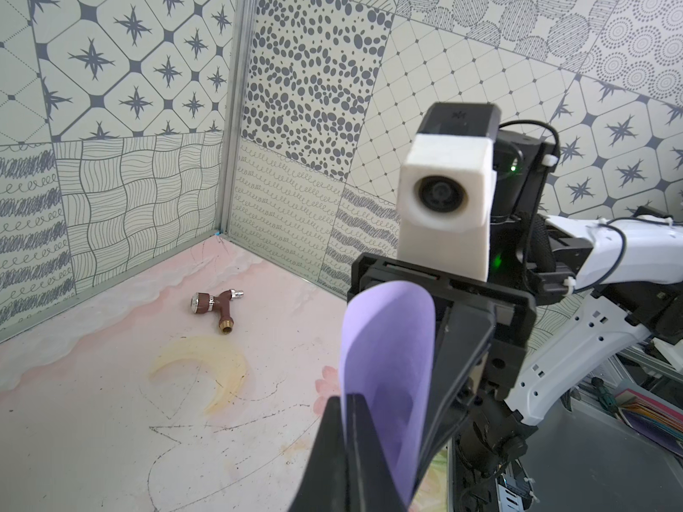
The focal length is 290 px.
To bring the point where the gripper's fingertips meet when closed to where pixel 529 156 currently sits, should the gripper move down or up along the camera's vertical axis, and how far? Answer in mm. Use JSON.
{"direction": "up", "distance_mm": 110}

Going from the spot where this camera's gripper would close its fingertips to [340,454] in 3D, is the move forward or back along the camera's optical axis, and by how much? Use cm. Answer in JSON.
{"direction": "back", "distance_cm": 2.5}

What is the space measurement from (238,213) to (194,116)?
29.2 cm

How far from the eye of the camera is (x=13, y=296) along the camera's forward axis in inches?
18.37

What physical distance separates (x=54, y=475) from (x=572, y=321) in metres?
0.695

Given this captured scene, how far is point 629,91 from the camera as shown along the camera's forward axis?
0.500 m

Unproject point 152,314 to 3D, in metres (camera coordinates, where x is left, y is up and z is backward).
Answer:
(0.365, -0.105, -0.561)

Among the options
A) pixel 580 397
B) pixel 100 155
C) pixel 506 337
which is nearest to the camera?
pixel 506 337

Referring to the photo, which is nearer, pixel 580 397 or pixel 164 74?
pixel 164 74

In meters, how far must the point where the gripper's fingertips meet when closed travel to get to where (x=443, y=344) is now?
0.057

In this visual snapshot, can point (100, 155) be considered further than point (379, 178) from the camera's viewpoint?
No

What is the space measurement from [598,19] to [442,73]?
254 millimetres

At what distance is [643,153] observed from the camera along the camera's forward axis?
529 millimetres

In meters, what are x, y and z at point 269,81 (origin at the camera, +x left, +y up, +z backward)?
(0.180, 0.406, -0.708)

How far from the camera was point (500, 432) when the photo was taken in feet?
1.433

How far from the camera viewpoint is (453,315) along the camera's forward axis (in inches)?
5.43

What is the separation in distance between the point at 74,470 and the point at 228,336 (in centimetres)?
25.9

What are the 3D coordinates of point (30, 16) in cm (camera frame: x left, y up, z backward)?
(39.2, 28.3, -35.9)

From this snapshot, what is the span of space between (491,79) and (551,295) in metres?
0.501

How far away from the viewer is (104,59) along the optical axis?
0.451 meters

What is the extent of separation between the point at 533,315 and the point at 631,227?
0.820 ft

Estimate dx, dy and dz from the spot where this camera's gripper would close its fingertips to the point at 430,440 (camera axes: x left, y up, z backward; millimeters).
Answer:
(-33, -19, -16)

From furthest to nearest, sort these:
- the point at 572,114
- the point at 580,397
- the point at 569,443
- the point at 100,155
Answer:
the point at 580,397 → the point at 569,443 → the point at 572,114 → the point at 100,155

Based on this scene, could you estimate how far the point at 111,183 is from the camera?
21.22 inches

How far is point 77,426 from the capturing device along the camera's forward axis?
39.2cm

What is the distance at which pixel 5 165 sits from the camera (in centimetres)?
39.4

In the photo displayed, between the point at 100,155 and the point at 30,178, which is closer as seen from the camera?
the point at 30,178
